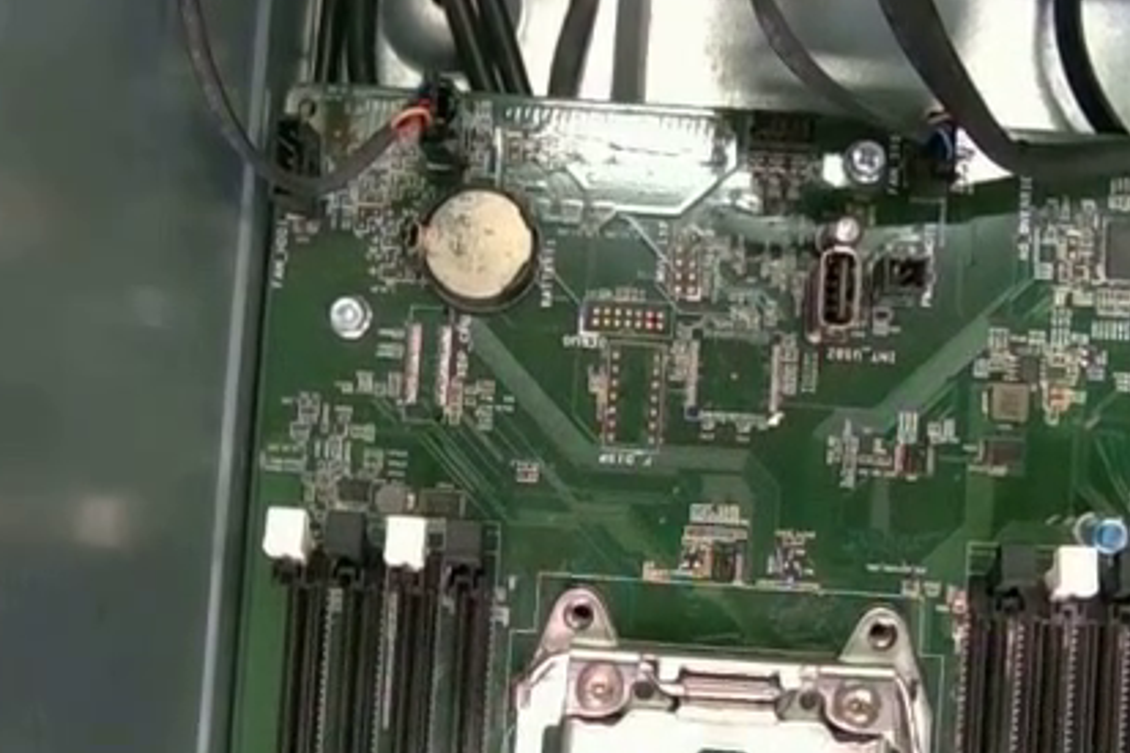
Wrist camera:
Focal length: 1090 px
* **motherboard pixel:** x=879, y=412
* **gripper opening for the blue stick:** no blue stick visible
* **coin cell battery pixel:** x=474, y=247
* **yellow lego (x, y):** not in the image
